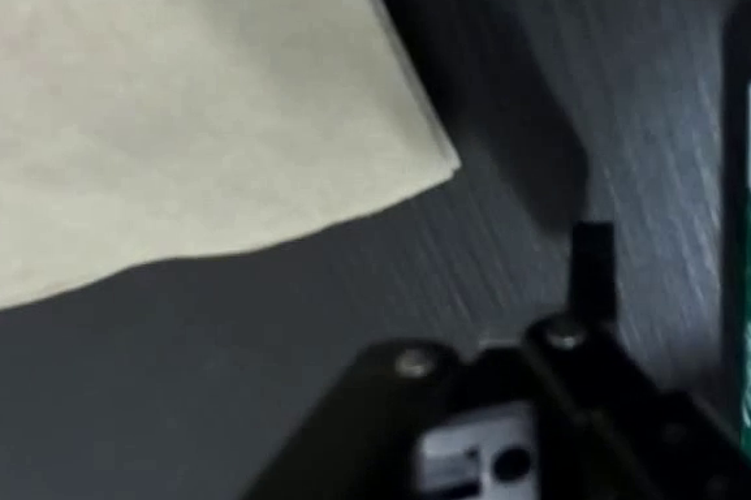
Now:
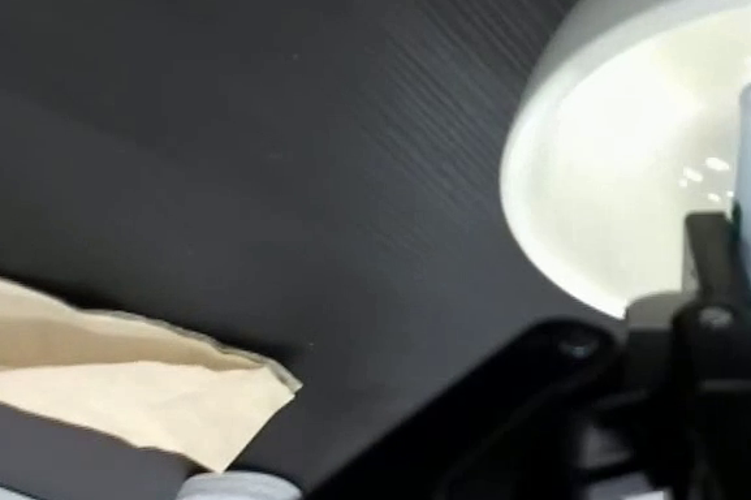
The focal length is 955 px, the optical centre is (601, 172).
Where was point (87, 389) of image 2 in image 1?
out of view
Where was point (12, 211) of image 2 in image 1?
out of view
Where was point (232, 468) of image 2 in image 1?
out of view
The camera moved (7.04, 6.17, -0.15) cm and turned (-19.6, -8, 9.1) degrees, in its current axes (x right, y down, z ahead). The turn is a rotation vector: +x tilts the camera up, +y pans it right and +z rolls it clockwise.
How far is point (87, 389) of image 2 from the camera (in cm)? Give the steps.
In image 1: out of view, so can't triangulate
Depth ≈ 40.4 cm
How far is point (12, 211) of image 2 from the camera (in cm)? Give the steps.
In image 1: out of view, so can't triangulate
Depth ≈ 31.9 cm
